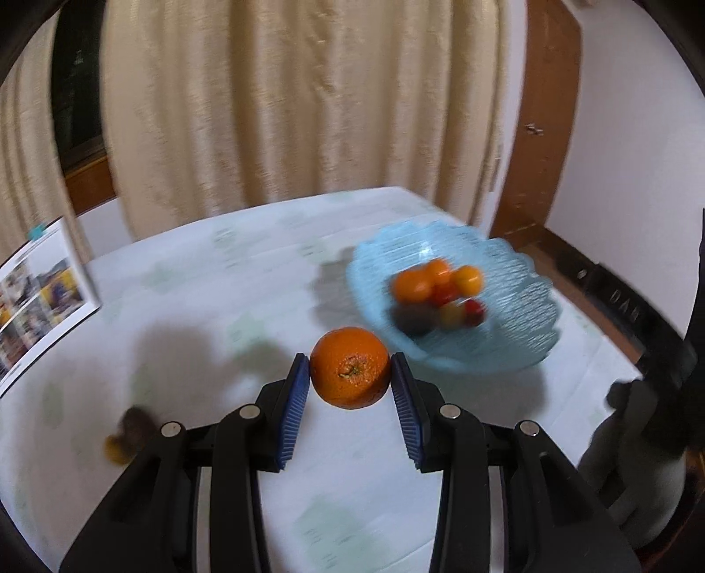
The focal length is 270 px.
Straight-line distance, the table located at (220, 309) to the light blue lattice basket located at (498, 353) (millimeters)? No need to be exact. 292 mm
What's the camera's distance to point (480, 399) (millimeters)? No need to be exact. 204 mm
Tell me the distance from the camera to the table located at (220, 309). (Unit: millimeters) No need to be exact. 275 mm
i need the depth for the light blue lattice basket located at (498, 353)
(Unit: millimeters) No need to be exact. 229 mm
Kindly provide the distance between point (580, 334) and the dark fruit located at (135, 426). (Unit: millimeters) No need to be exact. 487 mm
